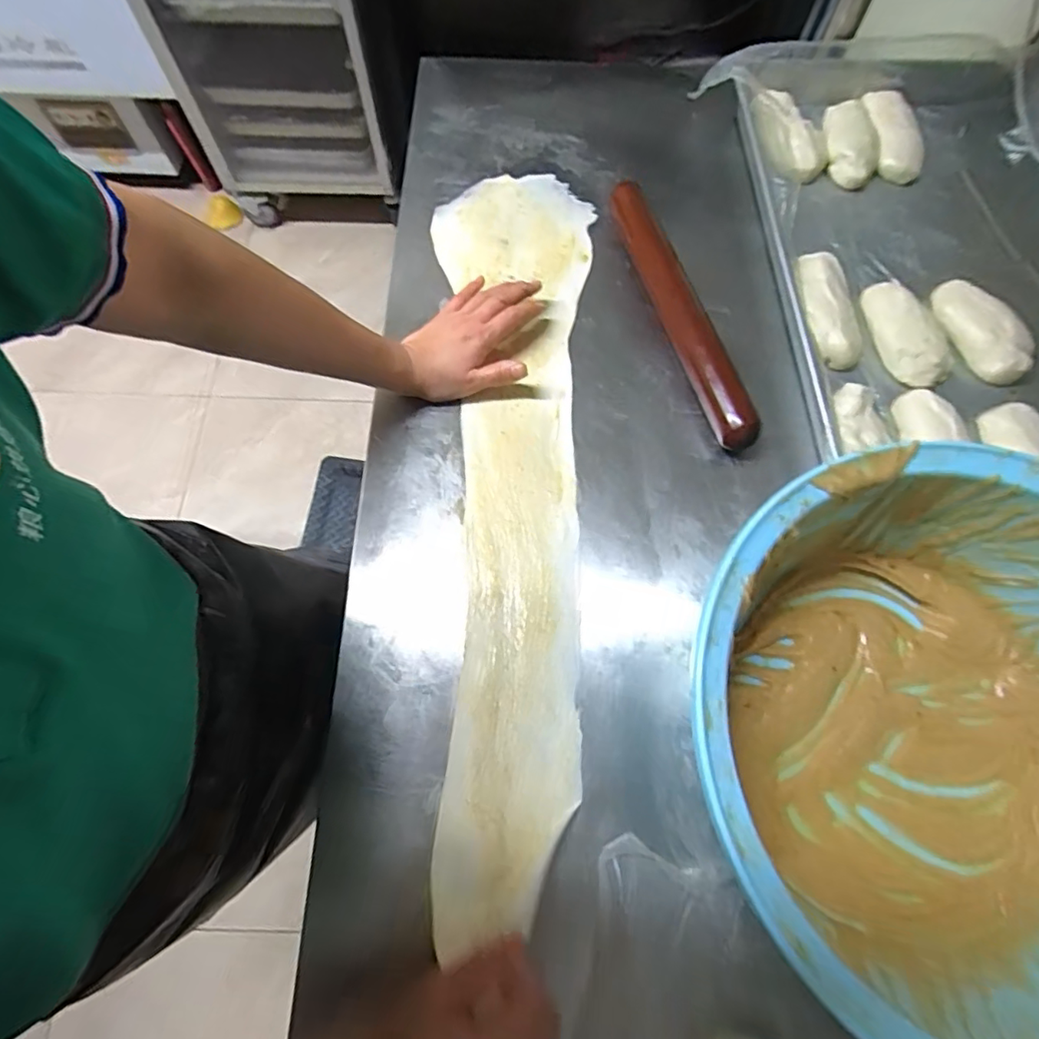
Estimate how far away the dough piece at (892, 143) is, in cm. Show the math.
Edges: (885, 90), (907, 185)
True span ~ 11.0 cm
Span in pixels = sqrt((907 - 885)**2 + (185 - 90)**2) = 98 px
Focal length ~ 560 px
Depth = focal length * true span / span in pixels = 560 * 11.0 / 98 = 62.9 cm
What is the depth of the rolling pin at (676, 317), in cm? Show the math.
Edges: (620, 183), (746, 448)
True span ~ 29.3 cm
Span in pixels = sqrt((746 - 620)**2 + (448 - 183)**2) = 293 px
Depth = focal length * true span / span in pixels = 560 * 29.3 / 293 = 56.0 cm
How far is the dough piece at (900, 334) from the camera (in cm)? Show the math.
Edges: (880, 282), (933, 387)
True span ~ 11.6 cm
Span in pixels = sqrt((933 - 880)**2 + (387 - 282)**2) = 118 px
Depth = focal length * true span / span in pixels = 560 * 11.6 / 118 = 55.1 cm
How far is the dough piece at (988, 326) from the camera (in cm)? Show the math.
Edges: (950, 280), (1017, 381)
True span ~ 11.9 cm
Span in pixels = sqrt((1017 - 950)**2 + (381 - 280)**2) = 121 px
Depth = focal length * true span / span in pixels = 560 * 11.9 / 121 = 55.1 cm
